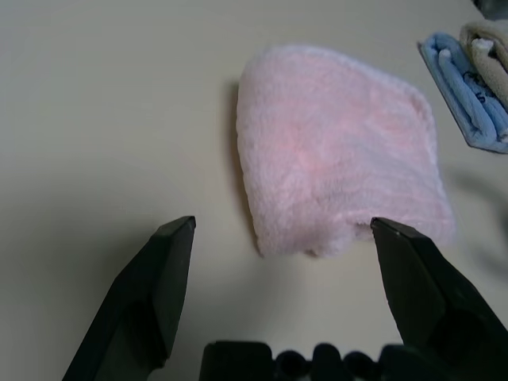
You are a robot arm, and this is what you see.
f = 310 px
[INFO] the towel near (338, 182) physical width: 11.7 centimeters.
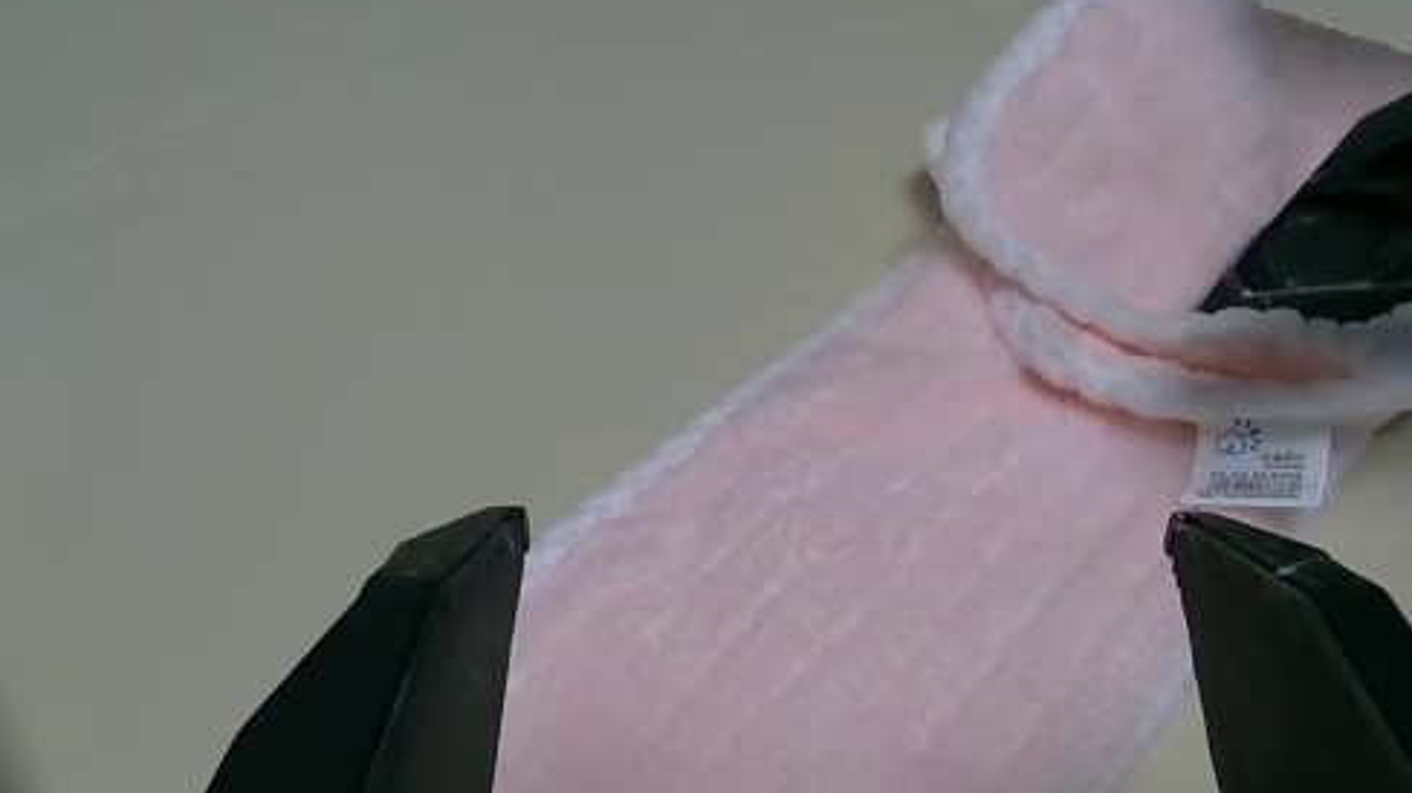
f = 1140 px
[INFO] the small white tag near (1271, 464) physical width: 2.7 centimeters.
